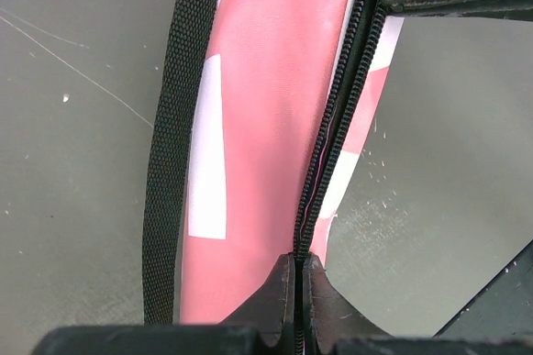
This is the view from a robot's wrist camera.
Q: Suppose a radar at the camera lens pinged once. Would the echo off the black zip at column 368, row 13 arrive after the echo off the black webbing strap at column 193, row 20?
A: no
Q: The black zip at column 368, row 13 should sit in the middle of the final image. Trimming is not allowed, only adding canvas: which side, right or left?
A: right
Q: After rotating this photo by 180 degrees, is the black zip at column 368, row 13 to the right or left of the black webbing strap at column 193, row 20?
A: left
